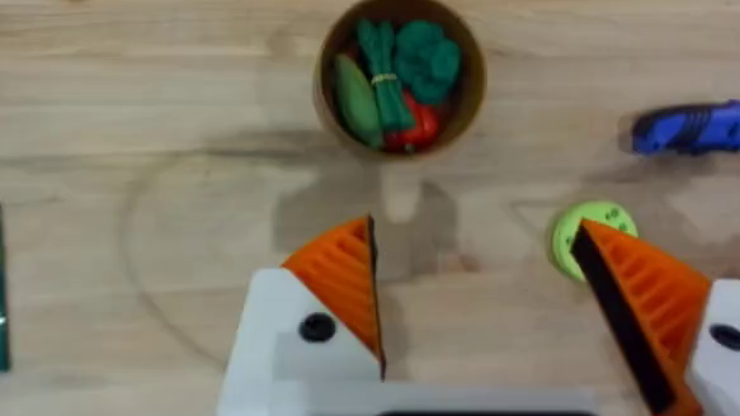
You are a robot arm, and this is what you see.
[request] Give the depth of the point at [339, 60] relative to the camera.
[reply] 15.8 inches
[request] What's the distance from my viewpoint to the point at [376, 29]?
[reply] 16.1 inches
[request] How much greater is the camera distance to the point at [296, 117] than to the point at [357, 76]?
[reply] 2.6 inches
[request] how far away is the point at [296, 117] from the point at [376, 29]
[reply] 4.6 inches
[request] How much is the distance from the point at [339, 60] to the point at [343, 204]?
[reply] 5.6 inches
